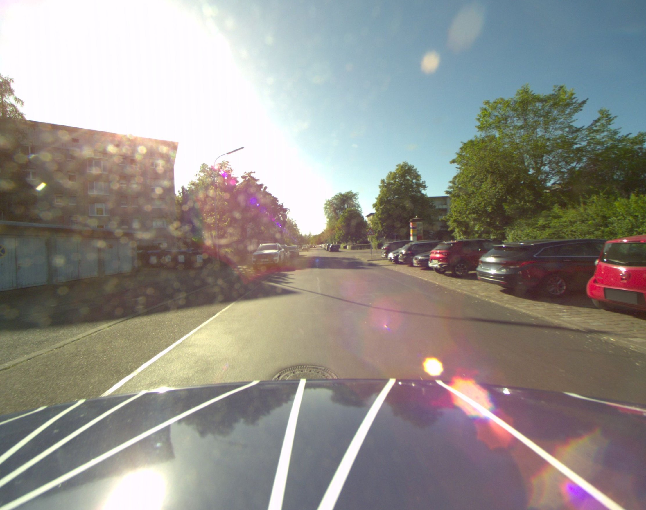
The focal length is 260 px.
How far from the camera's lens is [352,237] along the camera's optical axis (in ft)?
239

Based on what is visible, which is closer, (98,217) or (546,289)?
(546,289)

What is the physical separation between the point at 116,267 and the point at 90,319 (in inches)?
467

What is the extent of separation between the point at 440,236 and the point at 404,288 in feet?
177

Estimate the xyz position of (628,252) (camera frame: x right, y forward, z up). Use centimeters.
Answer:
(541, 517, 6)

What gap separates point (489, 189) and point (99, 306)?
21.4 m

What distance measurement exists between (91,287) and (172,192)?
27.6 metres

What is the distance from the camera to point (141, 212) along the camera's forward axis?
32.9m

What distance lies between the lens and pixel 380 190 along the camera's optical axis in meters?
54.9

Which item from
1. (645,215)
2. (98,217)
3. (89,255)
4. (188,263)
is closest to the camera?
(645,215)

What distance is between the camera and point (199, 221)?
2319 cm

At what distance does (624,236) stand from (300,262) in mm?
19270

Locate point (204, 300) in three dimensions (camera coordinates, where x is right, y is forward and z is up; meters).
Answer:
(-3.90, 8.42, -1.48)

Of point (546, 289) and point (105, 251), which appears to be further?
point (105, 251)

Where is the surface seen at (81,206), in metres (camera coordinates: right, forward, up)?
(-29.21, 29.50, 5.85)

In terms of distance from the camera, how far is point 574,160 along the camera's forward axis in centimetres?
1484

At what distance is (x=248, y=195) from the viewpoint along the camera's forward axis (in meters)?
30.2

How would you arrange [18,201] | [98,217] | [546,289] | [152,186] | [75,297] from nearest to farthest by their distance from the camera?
[546,289], [75,297], [18,201], [98,217], [152,186]

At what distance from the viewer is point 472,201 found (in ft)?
68.4

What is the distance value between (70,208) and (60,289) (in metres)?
26.7

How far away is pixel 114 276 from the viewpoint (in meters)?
15.7

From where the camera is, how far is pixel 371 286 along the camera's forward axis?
35.1ft

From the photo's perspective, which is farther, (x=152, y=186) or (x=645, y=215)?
(x=152, y=186)
